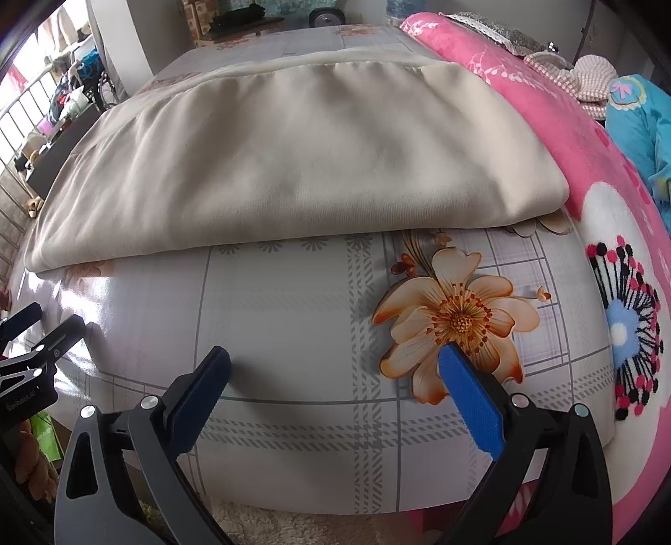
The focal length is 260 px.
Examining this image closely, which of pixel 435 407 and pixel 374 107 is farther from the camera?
pixel 374 107

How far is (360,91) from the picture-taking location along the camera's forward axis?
152 millimetres

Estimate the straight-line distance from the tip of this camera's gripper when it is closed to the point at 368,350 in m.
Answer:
0.019

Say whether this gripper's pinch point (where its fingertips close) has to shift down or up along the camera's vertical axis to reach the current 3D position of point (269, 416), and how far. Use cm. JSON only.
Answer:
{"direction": "down", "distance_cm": 2.9}

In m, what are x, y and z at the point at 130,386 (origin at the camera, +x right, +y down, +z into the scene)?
(-0.120, 0.065, 0.109)

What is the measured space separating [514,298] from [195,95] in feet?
0.856

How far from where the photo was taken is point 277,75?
158 mm

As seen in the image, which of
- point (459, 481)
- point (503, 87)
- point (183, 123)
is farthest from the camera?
point (503, 87)

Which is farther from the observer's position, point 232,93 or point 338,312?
point 232,93

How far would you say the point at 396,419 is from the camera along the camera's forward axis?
4.09 inches

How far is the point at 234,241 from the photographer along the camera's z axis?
0.436 feet

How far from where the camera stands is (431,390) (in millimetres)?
108

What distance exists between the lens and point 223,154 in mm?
138

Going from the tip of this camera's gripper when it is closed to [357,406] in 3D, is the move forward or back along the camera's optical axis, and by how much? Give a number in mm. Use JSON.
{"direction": "back", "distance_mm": 22}

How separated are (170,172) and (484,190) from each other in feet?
0.605

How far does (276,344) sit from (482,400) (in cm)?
9.4

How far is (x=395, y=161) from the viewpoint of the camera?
0.132m

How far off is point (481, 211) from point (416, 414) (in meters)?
0.110

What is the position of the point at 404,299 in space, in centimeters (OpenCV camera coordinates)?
(3.6, 1.1, 12.7)

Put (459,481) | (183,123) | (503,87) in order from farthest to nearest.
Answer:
1. (503,87)
2. (183,123)
3. (459,481)

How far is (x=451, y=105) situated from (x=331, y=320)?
0.607ft

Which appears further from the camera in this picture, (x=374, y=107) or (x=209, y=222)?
(x=374, y=107)

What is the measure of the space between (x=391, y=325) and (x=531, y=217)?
110mm

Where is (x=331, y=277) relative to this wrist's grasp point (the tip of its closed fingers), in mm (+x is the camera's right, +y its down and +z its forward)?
(-2, -37, 5)

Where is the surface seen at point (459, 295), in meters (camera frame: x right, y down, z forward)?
(0.067, 0.009, 0.125)

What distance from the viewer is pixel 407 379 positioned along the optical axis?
0.365ft

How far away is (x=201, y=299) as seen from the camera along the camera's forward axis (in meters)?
0.130
